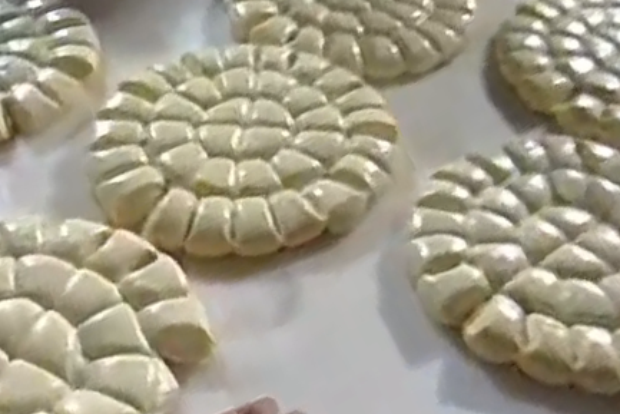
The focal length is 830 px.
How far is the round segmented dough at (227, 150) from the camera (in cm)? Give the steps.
Endpoints: (91, 146), (397, 146)
Real size ≈ 29.2 cm
Size in the image = 397 − 91 = 306 px
Depth = focal length × real size ÷ size in the image = 830 × 29.2 ÷ 306 = 79.2 cm
